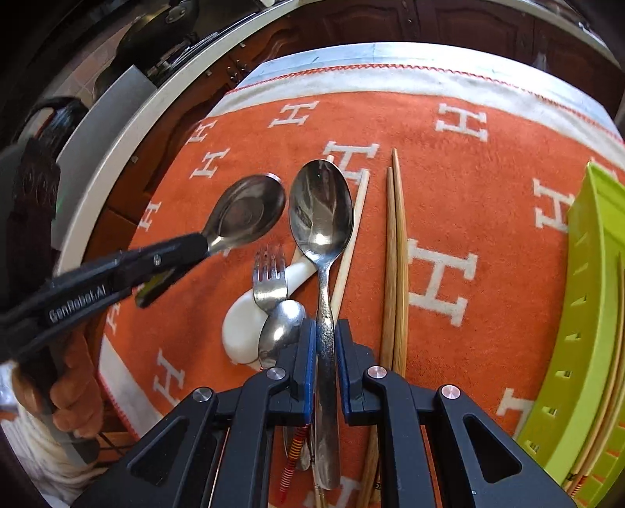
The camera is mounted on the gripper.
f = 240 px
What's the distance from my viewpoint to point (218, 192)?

around 22 cm

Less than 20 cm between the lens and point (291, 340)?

yes

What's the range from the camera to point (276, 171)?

around 20 cm

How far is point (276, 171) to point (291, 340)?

around 15 cm

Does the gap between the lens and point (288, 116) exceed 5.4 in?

yes

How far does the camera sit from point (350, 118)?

around 19 cm

